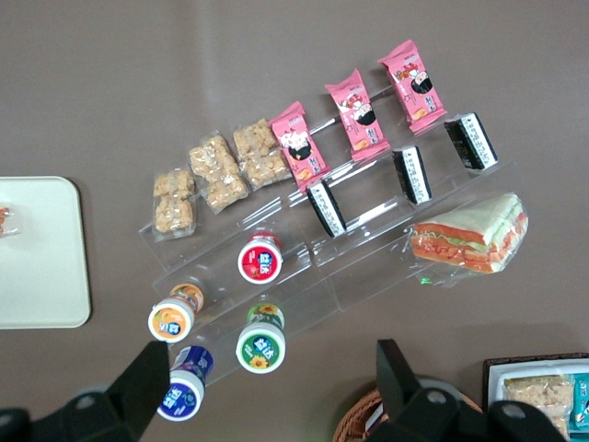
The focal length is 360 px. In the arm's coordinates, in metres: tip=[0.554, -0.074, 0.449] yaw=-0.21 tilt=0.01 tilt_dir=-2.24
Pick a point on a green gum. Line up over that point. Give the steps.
Green gum: pixel (259, 346)
Going straight down, the gripper lands at: (295, 215)
Offset right in the picture ≈ -0.039 m
Offset up in the picture ≈ -0.119 m
Picture right, in the arm's axes = (cos(yaw), sin(yaw)) = (cos(-0.21), sin(-0.21)) = (0.978, -0.208)
Picture up, in the arm's axes = (-sin(yaw), cos(yaw)) = (0.208, 0.978)
Move = offset right × picture right + offset up × picture up = -0.039 × (0.978, -0.208) + (-0.119) × (0.208, 0.978) = (-0.063, -0.108) m
New position = tip + move = (0.554, -0.074) + (-0.063, -0.108) = (0.491, -0.182) m
Distance to move = √((-0.063)² + (-0.108)²) = 0.125 m
Lined up before moving (within 0.02 m)? 0.125 ≥ 0.02, so no
